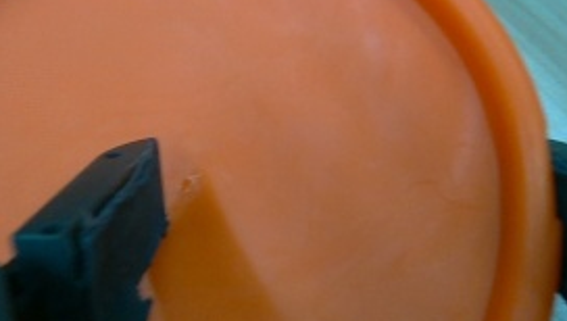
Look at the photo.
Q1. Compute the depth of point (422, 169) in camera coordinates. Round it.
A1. Approximately 0.09 meters.

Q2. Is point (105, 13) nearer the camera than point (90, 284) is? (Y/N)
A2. N

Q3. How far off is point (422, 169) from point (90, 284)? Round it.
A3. Just about 0.06 meters.

